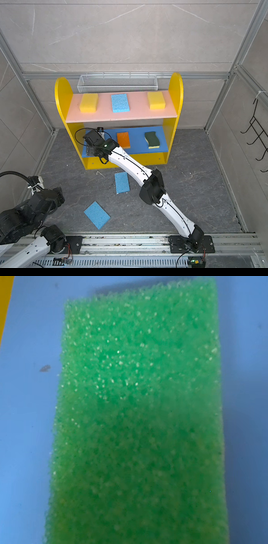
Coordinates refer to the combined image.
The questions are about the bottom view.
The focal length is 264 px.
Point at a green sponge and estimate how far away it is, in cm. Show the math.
Pixel: (138, 446)
Endpoints: (51, 457), (223, 448)
Size in pixels = √((223 - 51)² + (457 - 448)²) = 172 px
Real size ≈ 6.8 cm
Depth = focal length × real size / size in pixels = 264 × 6.8 / 172 = 10.4 cm
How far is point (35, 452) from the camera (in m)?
0.133
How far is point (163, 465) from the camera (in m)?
0.096
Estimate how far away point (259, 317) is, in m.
0.117
